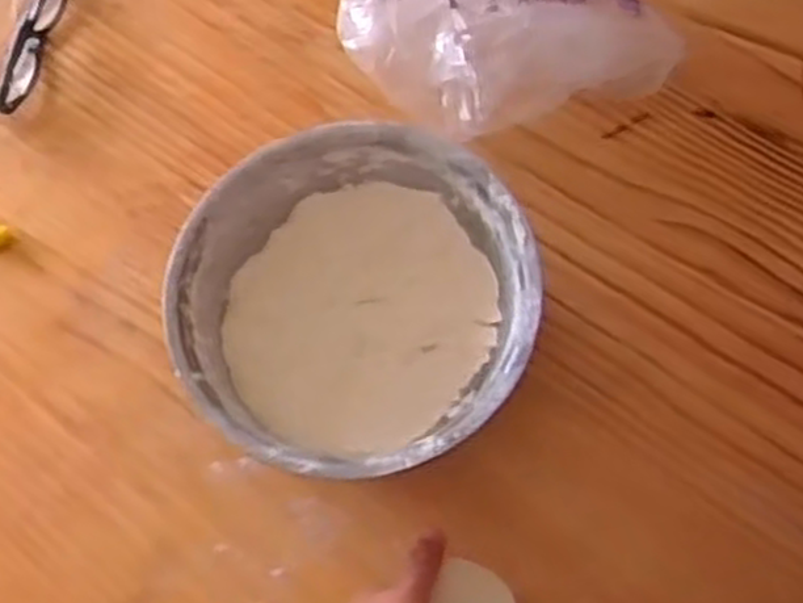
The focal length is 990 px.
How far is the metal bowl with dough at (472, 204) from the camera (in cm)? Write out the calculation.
Endpoints: (161, 300), (543, 300)
True size ≈ 26.9 cm
Size in the image = 543 - 161 = 382 px
Depth = focal length * true size / size in the image = 990 * 26.9 / 382 = 69.7 cm
